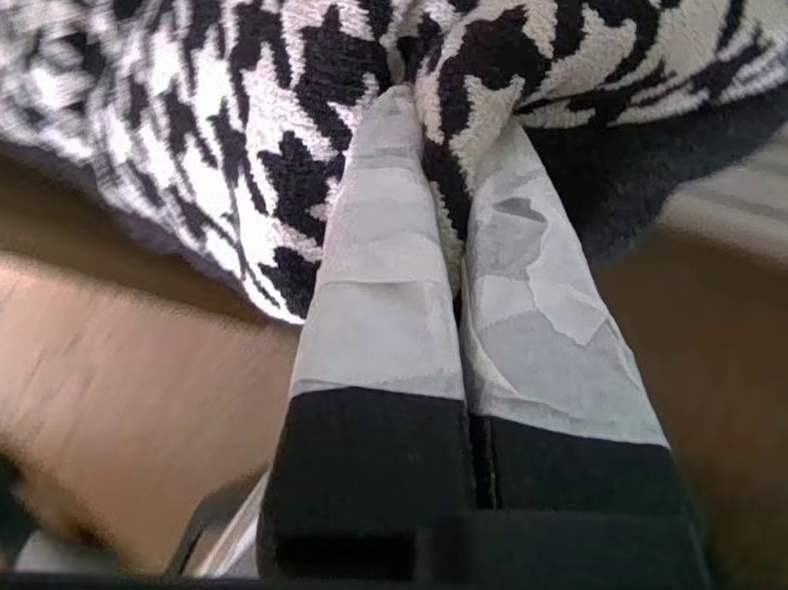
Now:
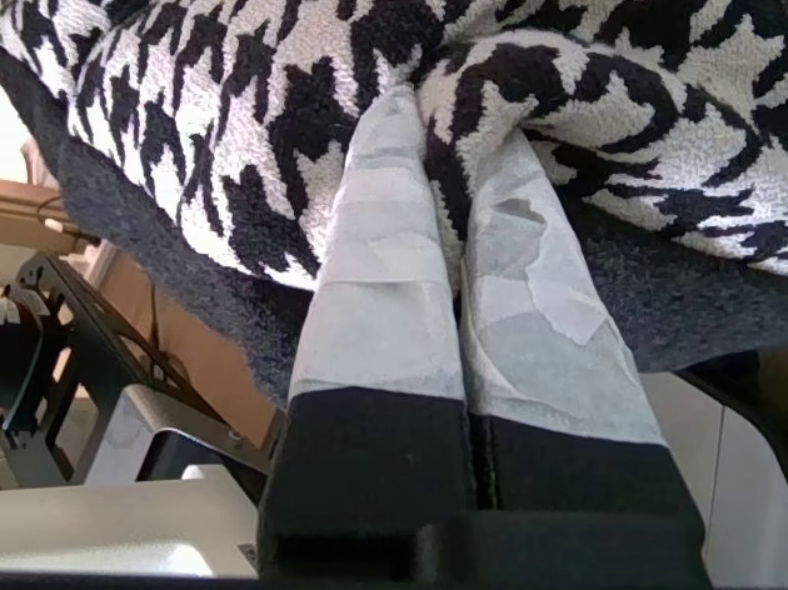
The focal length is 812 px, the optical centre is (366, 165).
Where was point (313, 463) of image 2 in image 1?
on the gripper
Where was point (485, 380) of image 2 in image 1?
on the gripper
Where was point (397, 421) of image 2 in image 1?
on the gripper
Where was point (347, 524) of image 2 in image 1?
on the gripper
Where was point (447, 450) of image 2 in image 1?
on the gripper
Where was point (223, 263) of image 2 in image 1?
moved
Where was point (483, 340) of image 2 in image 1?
on the gripper
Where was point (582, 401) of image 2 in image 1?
on the gripper
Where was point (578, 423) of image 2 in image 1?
on the gripper
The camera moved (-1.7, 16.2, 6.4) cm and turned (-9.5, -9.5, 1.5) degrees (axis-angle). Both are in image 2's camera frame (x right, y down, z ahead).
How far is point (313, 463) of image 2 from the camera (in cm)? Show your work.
Same point in image 1: it moves with the camera, so can't triangulate
Depth ≈ 7.2 cm
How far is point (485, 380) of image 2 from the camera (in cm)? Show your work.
Same point in image 1: it moves with the camera, so can't triangulate
Depth ≈ 8.3 cm
